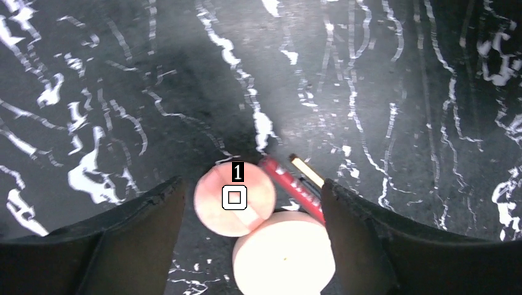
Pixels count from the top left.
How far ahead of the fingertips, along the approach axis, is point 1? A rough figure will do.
13 millimetres
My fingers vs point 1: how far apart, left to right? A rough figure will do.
13 millimetres left
